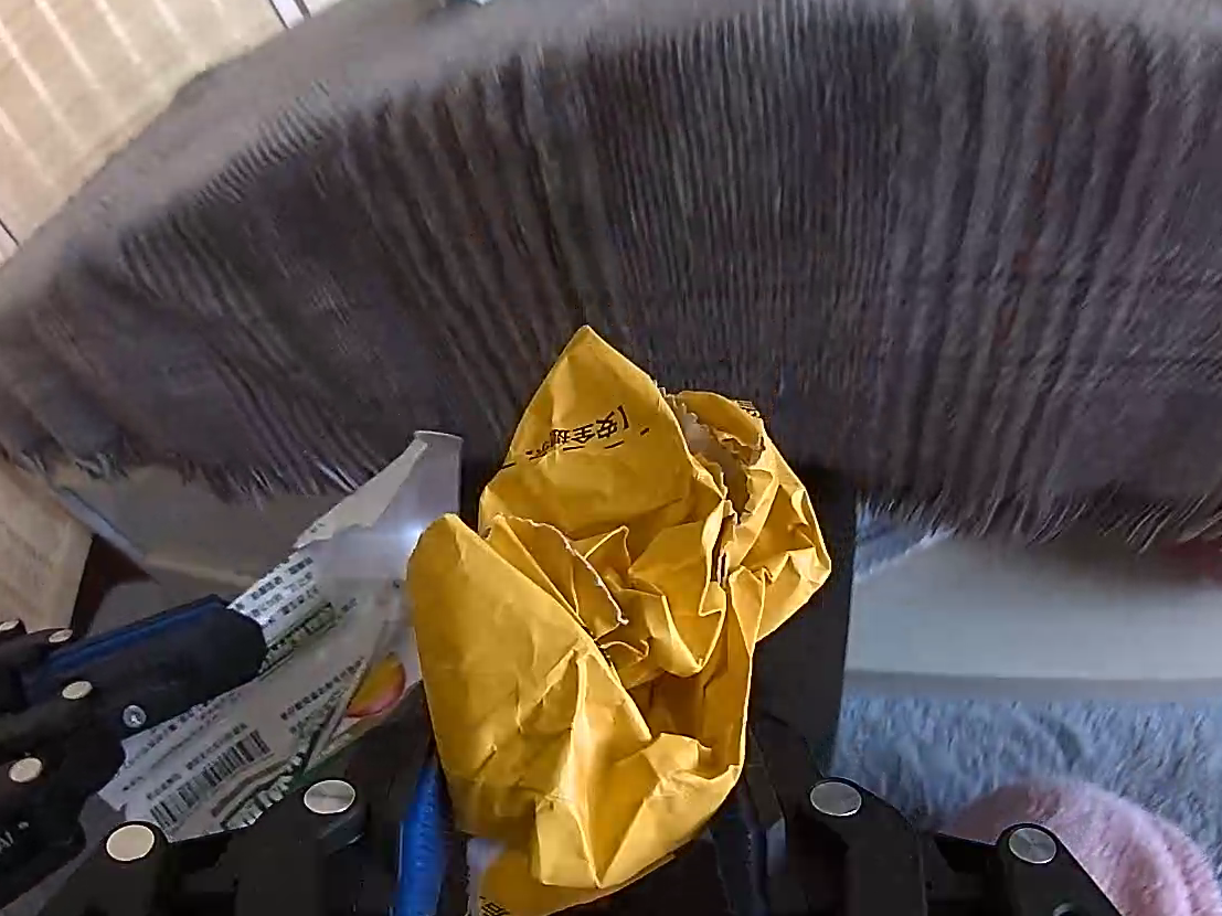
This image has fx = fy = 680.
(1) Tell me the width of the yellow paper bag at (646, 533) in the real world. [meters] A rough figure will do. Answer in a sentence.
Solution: Side to side, the width of the yellow paper bag at (646, 533) is about 0.05 m.
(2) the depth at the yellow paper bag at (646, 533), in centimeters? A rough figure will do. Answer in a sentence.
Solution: In camera coordinates, the yellow paper bag at (646, 533) has a depth of 10 cm.
